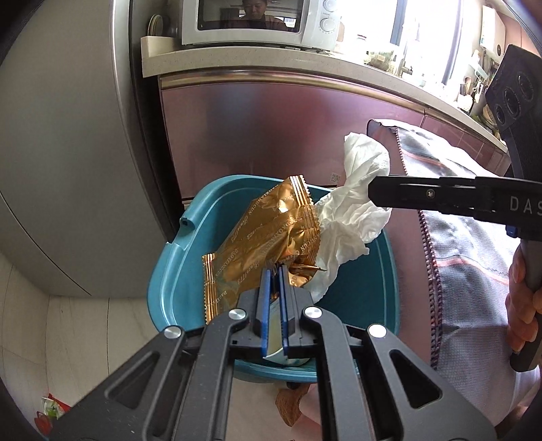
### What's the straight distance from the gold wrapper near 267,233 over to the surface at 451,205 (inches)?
The 3D distance between the gold wrapper near 267,233 and the surface at 451,205 comes to 4.5 inches.

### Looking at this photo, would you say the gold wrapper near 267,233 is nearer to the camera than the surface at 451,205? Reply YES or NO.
NO

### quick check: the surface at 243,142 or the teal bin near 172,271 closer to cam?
Looking at the surface at 243,142 and the teal bin near 172,271, what sits nearer the lens is the teal bin near 172,271.

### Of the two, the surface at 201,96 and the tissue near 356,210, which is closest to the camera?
Of the surface at 201,96 and the tissue near 356,210, the camera is closer to the tissue near 356,210.

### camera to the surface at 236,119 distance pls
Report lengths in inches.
The distance between the camera and the surface at 236,119 comes out to 15.6 inches.

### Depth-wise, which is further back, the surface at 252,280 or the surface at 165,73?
Ranking the surface at 252,280 and the surface at 165,73 by depth, the farther comes out as the surface at 165,73.

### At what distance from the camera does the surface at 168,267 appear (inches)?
In camera coordinates, the surface at 168,267 has a depth of 5.8 inches.

